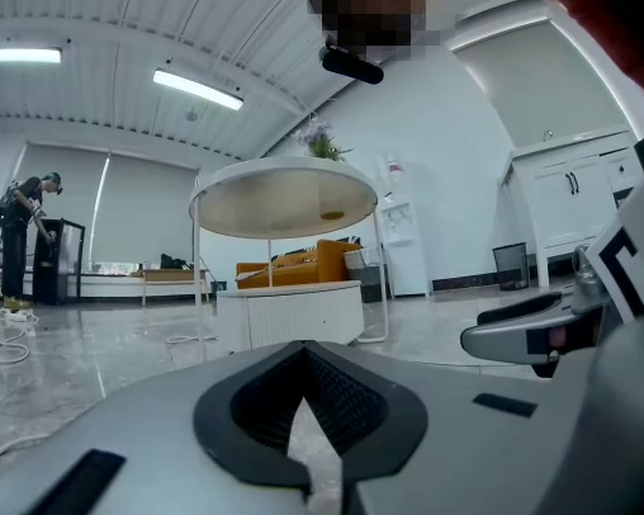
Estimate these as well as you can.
How much distance separates the camera from the surface at (443, 236)? Give it in centimeters. Round it. about 158 cm
camera to the surface at (280, 339) longer than camera to the surface at (152, 312)? Yes or no? no
What distance separates the coffee table at (288, 312) from the camera? Give it in centimeters. Round it. about 40 cm
